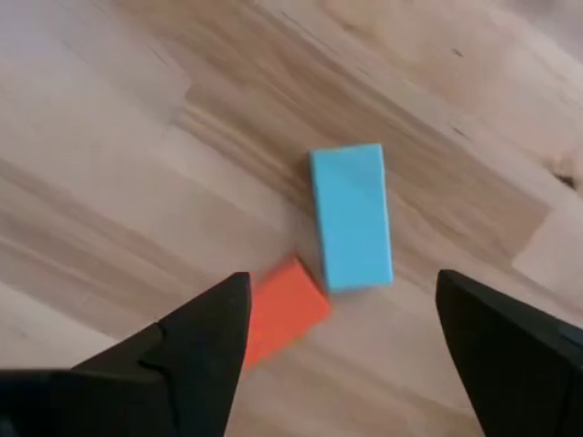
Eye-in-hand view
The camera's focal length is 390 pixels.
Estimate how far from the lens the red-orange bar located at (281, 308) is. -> 17.6cm
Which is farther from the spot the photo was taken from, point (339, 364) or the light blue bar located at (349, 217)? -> Point (339, 364)
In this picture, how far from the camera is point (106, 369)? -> 5.8cm
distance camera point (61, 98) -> 17.4cm
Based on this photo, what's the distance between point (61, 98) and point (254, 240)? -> 10.4cm
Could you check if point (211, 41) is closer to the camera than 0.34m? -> Yes
